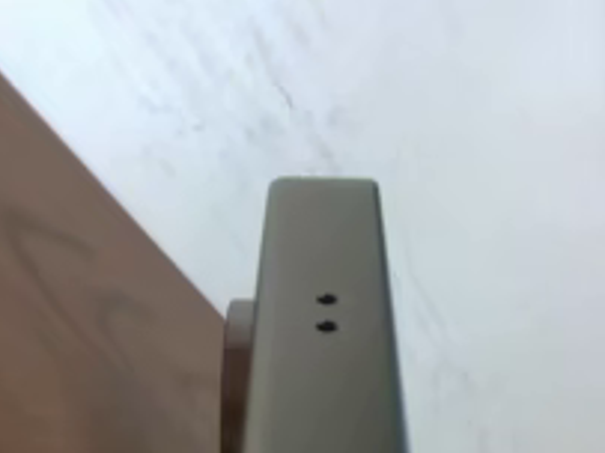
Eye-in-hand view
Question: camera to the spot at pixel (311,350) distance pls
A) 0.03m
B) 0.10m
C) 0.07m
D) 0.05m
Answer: B)

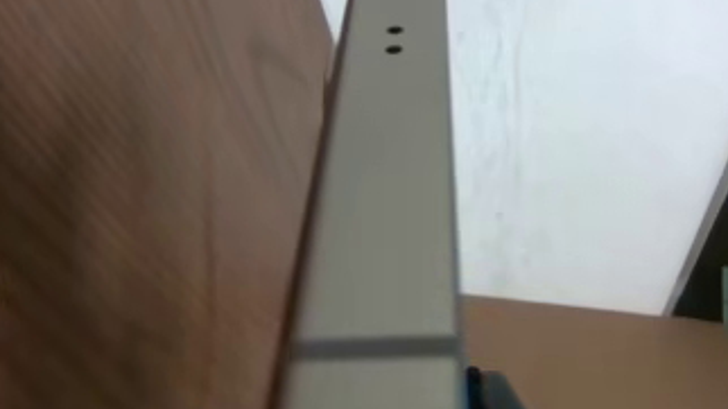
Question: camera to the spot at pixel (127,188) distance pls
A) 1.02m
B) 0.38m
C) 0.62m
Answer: B)

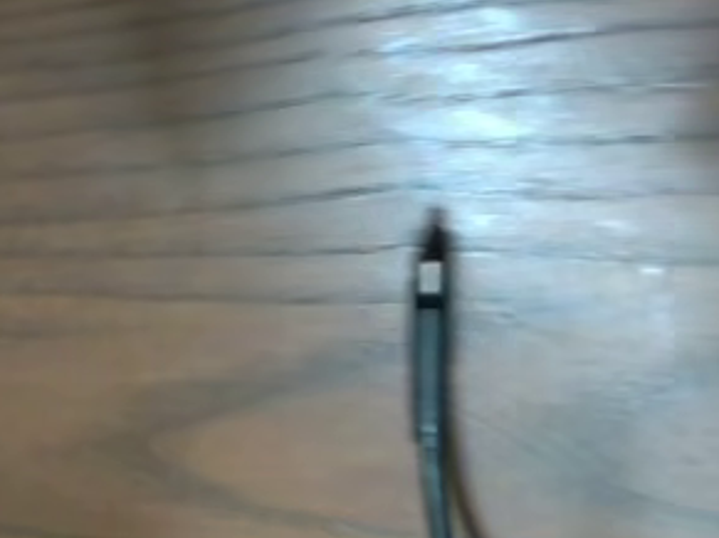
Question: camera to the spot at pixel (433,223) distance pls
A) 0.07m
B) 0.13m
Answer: B)

